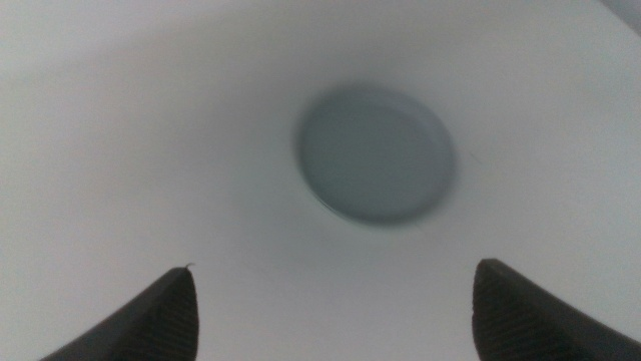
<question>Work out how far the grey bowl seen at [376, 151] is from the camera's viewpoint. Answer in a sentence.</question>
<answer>I'd estimate 529 mm.</answer>
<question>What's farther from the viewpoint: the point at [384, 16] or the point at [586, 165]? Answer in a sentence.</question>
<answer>The more distant is the point at [384, 16].</answer>
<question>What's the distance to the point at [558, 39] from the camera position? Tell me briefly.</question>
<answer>Approximately 655 mm.</answer>
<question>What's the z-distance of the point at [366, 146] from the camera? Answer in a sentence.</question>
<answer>I'd estimate 533 mm.</answer>
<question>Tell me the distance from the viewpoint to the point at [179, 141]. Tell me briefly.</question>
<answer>524 mm or so.</answer>
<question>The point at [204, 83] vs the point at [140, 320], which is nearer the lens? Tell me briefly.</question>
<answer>Closer: the point at [140, 320]</answer>
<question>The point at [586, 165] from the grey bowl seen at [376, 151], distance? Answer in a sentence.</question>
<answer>It comes to 251 mm.</answer>
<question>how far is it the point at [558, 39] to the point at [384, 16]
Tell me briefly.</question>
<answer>Roughly 252 mm in a straight line.</answer>
